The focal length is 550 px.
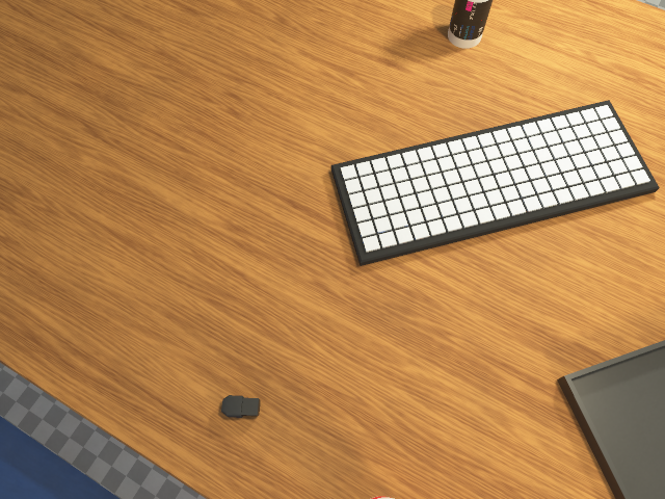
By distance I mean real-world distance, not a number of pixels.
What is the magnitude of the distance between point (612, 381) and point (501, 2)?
525 mm

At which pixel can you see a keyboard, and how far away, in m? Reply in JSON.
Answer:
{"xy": [488, 181], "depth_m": 0.639}

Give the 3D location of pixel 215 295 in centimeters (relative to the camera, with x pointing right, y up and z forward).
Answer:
(-12.9, -5.1, 60.9)

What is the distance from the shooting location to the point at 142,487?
3.792ft

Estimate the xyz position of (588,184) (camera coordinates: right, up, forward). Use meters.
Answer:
(0.294, 0.075, 0.634)

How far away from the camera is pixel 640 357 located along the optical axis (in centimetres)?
56.9

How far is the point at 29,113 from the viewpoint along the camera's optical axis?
713 mm

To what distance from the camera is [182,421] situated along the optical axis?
55.6cm

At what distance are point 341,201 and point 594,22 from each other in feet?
1.457

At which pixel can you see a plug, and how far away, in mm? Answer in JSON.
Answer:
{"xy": [240, 406], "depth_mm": 545}

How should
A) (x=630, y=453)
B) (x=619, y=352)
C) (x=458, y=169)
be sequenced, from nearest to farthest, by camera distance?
(x=630, y=453)
(x=619, y=352)
(x=458, y=169)

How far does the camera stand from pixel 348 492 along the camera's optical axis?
527 millimetres

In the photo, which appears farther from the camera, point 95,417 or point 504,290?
point 504,290

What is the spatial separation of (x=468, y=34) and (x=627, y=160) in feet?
0.831

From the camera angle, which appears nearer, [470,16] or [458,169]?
[458,169]

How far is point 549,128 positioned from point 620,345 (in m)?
0.265

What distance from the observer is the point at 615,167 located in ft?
2.106

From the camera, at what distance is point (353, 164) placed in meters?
0.655

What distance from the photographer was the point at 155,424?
556 millimetres
